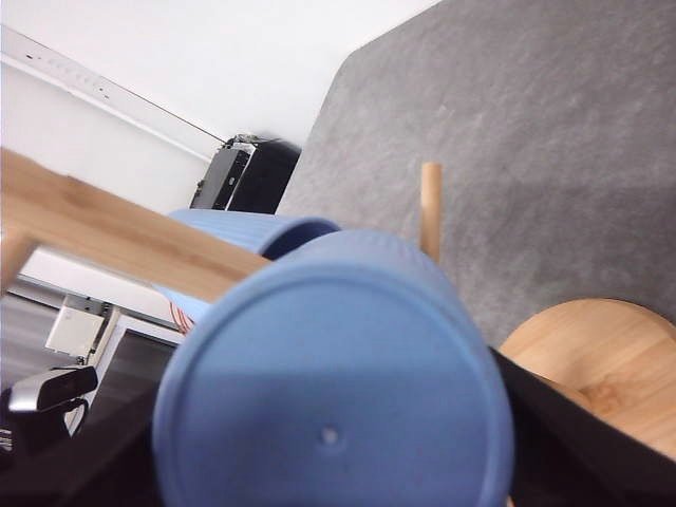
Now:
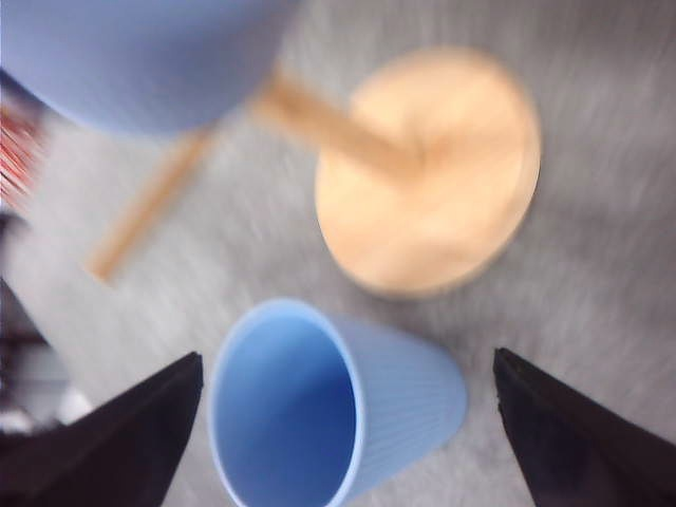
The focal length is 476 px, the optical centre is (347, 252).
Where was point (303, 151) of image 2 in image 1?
hidden
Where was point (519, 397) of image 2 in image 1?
on the gripper
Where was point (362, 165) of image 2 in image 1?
hidden
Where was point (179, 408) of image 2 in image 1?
on the gripper
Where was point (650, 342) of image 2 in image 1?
out of view
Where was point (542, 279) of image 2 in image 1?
out of view
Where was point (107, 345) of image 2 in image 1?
out of view
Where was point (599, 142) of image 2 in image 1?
out of view
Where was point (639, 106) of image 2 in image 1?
out of view
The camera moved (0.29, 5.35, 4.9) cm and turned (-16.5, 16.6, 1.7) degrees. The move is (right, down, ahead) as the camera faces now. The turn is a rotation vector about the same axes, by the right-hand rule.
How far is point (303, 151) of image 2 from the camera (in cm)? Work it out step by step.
Same point in image 1: hidden, so can't triangulate
Depth ≈ 36.9 cm
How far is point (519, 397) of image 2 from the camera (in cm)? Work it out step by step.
Same point in image 1: it moves with the camera, so can't triangulate
Depth ≈ 10.8 cm
